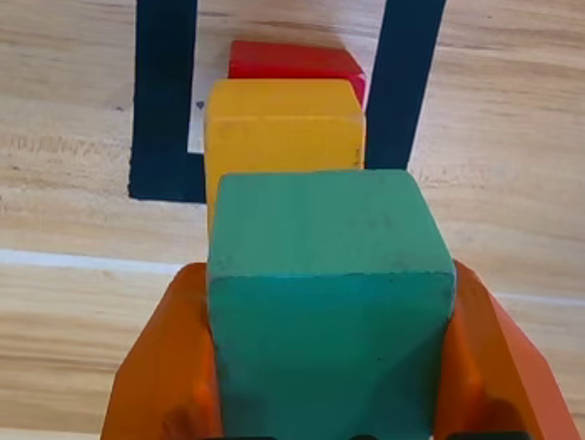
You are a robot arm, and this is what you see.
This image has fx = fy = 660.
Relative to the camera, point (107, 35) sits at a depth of 0.22 m.
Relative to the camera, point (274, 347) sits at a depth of 0.11 m.
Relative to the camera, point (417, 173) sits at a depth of 0.25 m.
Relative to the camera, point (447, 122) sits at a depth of 0.24 m.
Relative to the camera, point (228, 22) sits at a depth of 0.22 m.
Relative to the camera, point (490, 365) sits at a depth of 0.10 m.
